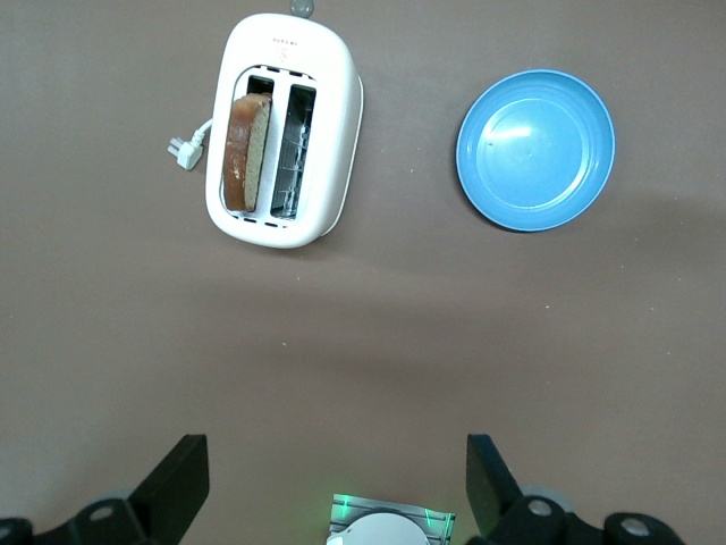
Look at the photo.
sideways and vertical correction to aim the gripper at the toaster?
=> Left: 6.5cm, then up: 24.6cm
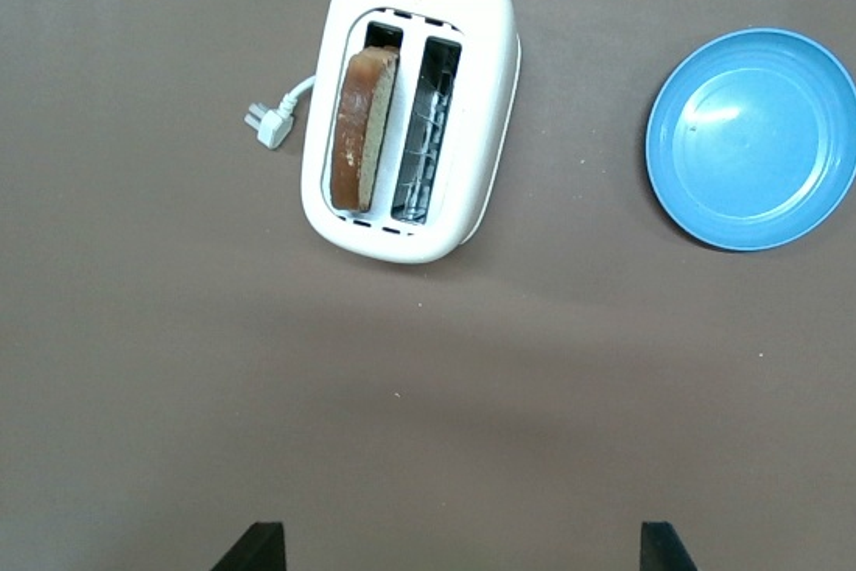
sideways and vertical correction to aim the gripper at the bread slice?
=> Left: 7.4cm, then up: 16.9cm
